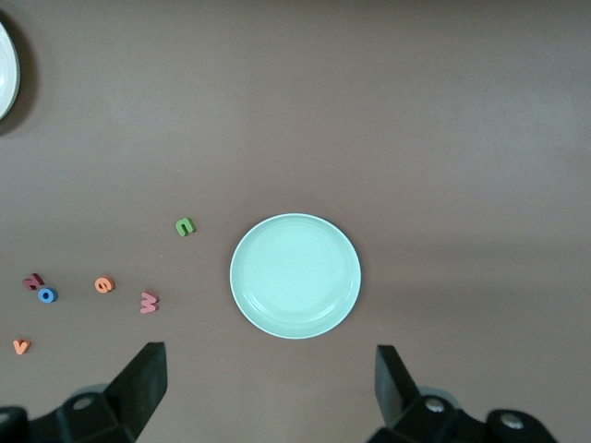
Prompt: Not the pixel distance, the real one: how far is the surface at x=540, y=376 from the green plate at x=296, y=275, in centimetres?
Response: Approx. 43.4 centimetres.

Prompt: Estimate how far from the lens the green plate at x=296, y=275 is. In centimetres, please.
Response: Approx. 56.1 centimetres.

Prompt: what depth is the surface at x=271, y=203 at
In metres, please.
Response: Approx. 0.549 metres.

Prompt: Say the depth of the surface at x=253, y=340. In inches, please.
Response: Approx. 23.2 inches.

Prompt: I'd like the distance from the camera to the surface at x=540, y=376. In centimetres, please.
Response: Approx. 58.0 centimetres.

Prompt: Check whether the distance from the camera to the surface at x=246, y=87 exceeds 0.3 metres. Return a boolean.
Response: True

